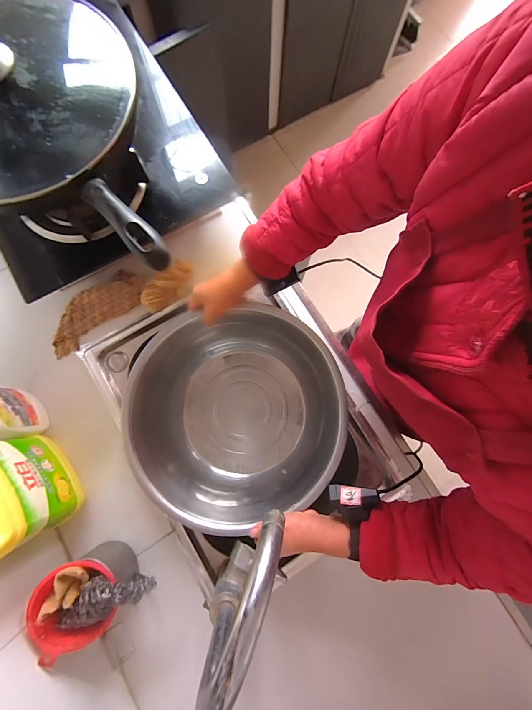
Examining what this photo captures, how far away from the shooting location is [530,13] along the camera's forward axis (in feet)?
0.516

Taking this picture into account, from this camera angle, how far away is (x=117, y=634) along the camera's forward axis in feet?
1.543

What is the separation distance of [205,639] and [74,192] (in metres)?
0.740

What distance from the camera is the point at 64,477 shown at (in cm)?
47.5

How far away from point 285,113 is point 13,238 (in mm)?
1628

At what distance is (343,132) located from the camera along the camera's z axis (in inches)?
62.75

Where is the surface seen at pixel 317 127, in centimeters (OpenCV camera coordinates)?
(26.3, -115.9, 151.4)

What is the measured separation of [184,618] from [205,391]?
40.6cm

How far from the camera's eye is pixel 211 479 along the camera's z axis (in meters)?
0.545

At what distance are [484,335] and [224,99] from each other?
1.534 meters

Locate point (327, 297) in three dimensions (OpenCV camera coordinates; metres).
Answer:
(0.260, -0.240, 1.251)

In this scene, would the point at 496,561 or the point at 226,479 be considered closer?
the point at 496,561

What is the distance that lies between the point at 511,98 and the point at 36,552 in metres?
0.717

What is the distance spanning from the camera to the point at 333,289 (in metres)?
1.235

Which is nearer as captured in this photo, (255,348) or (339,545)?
(339,545)

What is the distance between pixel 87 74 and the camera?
0.498 meters

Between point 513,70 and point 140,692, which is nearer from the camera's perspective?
point 513,70

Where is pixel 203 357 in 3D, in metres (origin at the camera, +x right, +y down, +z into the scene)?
(-0.124, 0.005, 0.590)

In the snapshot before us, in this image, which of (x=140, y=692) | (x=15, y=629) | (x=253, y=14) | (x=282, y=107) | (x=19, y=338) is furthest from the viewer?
(x=282, y=107)

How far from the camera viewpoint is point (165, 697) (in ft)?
1.536

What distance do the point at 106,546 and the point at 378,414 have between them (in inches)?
20.55

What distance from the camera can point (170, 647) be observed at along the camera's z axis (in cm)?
50.4

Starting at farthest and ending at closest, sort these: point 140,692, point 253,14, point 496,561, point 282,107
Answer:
1. point 282,107
2. point 253,14
3. point 140,692
4. point 496,561
